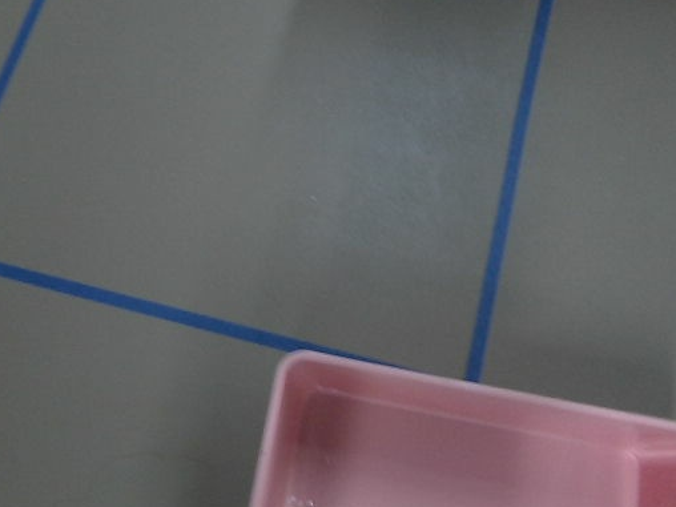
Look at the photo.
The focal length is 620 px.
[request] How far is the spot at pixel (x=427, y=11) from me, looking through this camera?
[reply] 50.2 centimetres
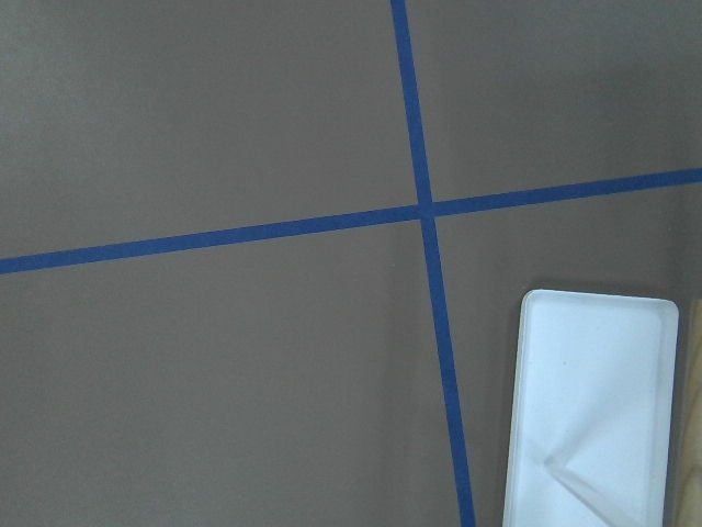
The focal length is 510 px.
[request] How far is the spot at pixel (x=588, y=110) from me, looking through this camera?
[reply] 35.8 centimetres
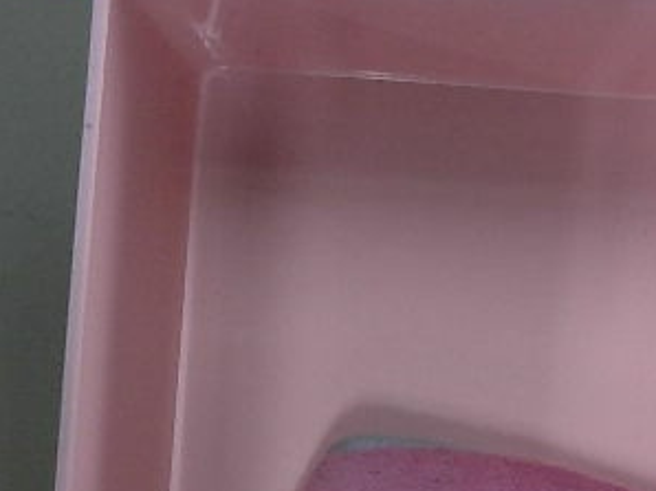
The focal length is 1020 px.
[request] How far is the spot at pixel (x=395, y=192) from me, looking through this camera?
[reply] 37.9 centimetres
